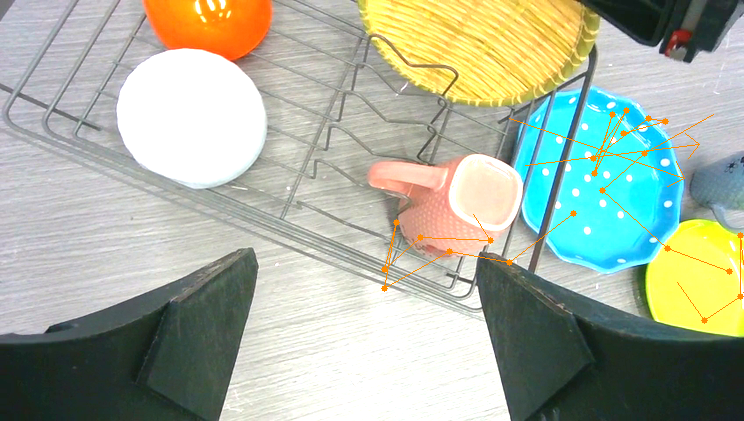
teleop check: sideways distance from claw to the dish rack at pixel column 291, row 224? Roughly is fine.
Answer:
7 cm left or so.
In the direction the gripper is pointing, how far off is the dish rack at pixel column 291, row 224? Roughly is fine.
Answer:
14 cm from the fingertips.
